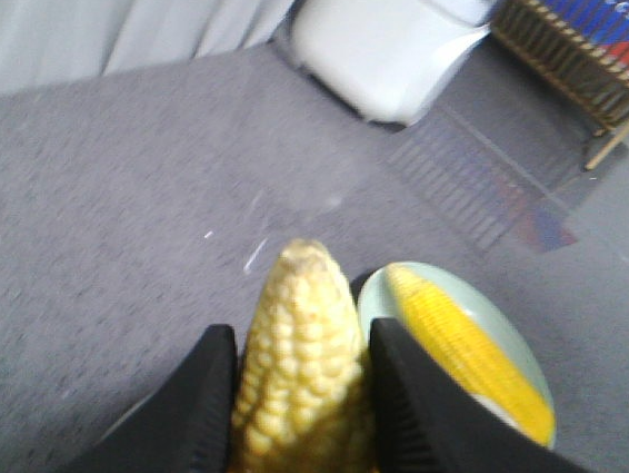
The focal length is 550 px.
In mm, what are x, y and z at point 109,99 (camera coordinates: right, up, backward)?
(-189, 126, -499)

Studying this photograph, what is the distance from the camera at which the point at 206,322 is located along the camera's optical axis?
0.397 meters

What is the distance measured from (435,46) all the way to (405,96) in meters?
0.068

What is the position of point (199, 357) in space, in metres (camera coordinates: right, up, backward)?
(-0.020, -0.021, -0.097)

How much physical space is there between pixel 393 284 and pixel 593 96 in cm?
92.7

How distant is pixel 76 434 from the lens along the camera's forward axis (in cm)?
30.5

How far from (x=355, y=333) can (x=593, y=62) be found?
1.161 metres

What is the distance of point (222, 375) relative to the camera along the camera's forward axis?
3.65 inches

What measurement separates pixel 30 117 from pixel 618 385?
0.651m

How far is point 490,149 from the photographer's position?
88.7cm

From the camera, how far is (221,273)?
43.4 centimetres

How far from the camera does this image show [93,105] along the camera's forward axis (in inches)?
18.99

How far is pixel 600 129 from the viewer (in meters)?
1.231

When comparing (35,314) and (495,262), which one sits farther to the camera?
(495,262)

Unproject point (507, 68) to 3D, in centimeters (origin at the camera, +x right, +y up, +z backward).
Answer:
(43.6, 38.0, -124.8)

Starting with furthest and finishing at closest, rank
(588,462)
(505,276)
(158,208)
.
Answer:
(505,276)
(588,462)
(158,208)

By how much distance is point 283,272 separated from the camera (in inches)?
4.17

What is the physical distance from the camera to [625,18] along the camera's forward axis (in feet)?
3.146

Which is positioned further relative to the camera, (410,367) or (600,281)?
(600,281)

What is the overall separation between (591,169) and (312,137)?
688 millimetres

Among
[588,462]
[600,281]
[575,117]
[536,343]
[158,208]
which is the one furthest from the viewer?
[575,117]

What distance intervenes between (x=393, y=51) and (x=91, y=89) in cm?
33.9

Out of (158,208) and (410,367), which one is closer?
(410,367)
